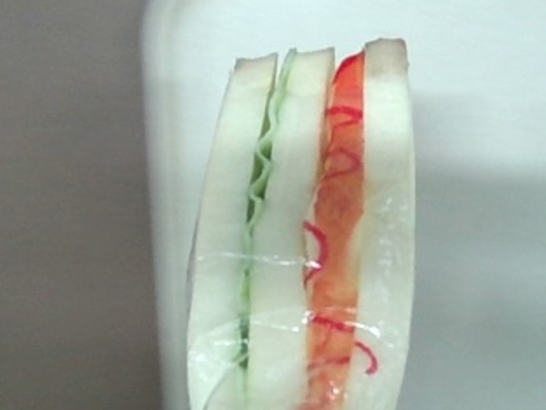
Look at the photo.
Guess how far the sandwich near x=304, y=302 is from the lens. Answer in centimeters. 12.8
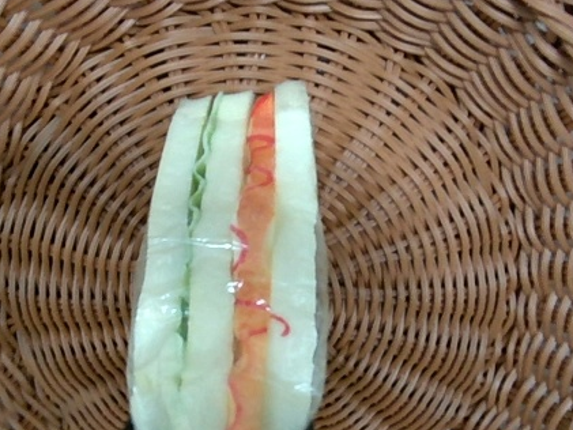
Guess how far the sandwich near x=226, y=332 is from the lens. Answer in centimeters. 13.2
